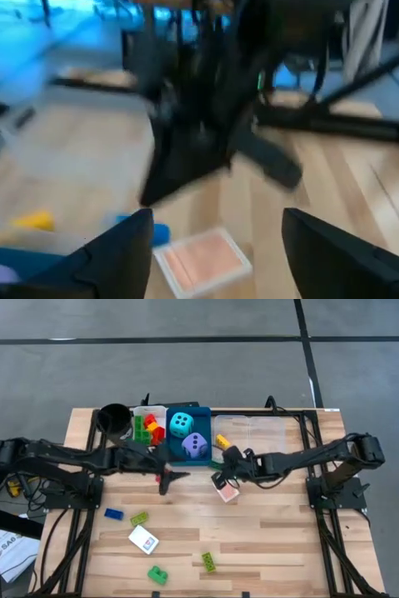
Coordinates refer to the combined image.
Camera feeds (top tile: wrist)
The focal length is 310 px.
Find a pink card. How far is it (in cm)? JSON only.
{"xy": [202, 262], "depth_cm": 35.2}
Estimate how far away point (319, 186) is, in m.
0.487
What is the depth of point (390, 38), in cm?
375.0
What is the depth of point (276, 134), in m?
0.598
